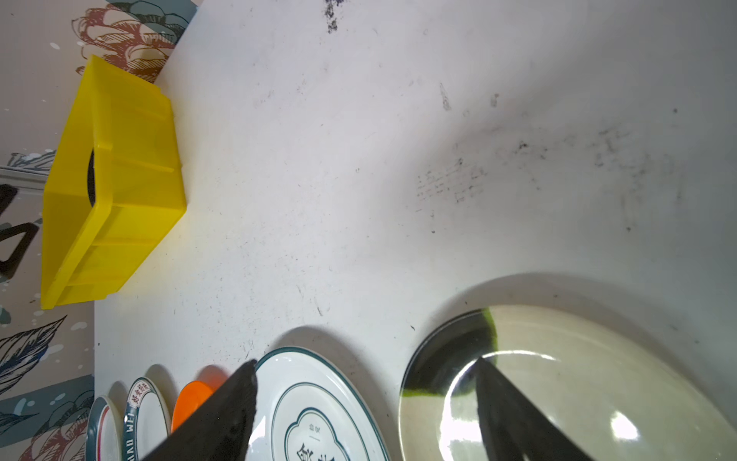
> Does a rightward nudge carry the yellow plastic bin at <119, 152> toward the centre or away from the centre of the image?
toward the centre
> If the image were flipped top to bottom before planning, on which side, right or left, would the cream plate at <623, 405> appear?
right
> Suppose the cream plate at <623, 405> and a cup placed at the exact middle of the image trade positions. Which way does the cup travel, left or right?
right
